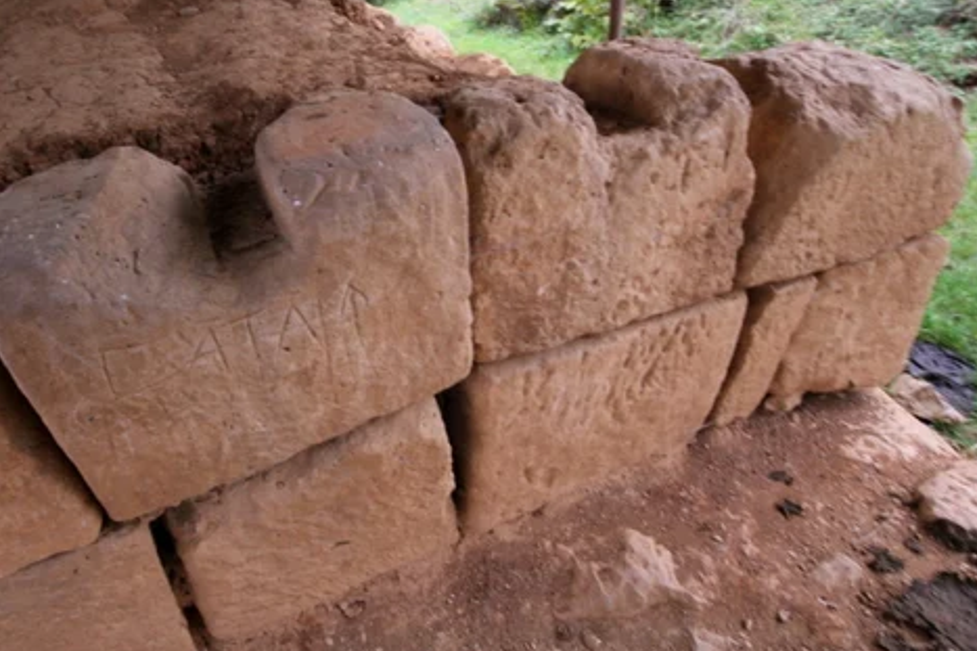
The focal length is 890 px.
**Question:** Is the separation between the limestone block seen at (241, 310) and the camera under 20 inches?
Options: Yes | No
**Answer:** No

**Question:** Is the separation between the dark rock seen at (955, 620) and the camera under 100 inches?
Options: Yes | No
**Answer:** Yes

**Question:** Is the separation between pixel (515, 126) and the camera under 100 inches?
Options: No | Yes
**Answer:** Yes

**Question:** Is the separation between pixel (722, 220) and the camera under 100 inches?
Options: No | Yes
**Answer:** Yes

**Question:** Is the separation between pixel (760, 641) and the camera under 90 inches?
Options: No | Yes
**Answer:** Yes

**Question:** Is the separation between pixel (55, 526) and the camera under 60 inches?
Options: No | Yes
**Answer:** Yes

